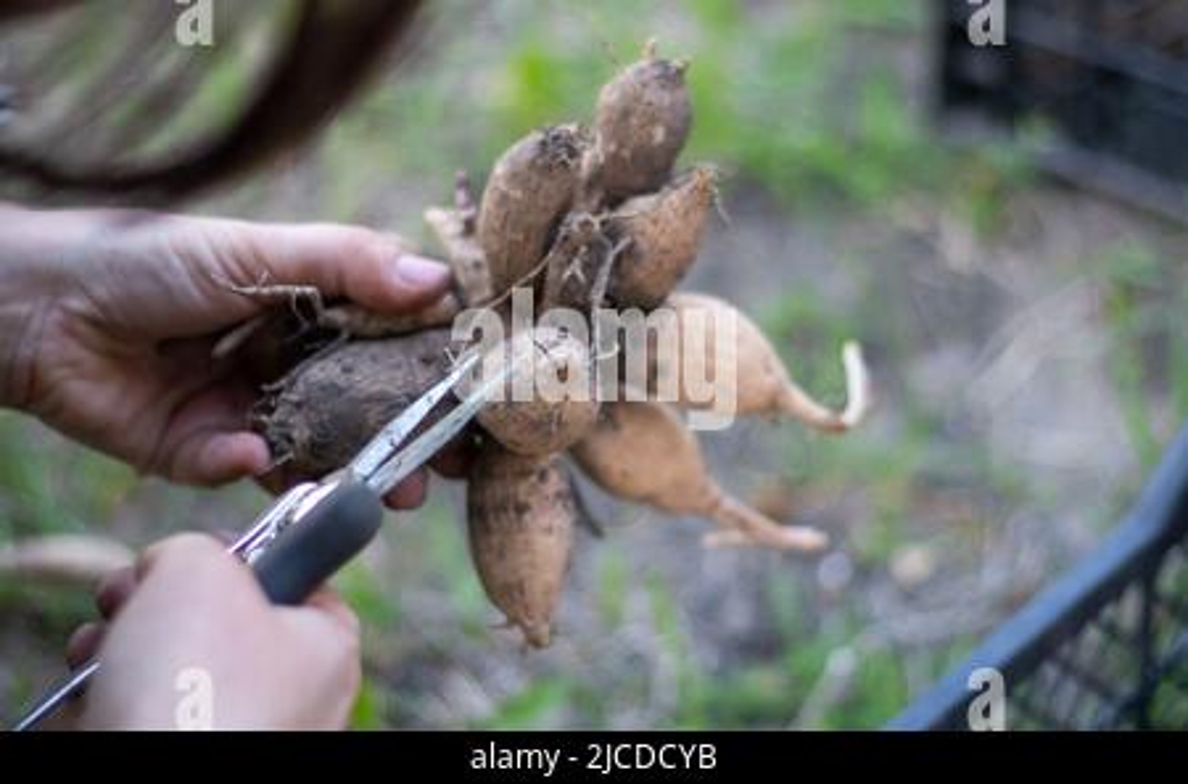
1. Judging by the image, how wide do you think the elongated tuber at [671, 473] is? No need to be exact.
The elongated tuber at [671, 473]: about 3 cm.
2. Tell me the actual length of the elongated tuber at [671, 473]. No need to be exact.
It's 8 cm long.
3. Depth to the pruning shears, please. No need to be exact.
The pruning shears sits about 64 cm away.
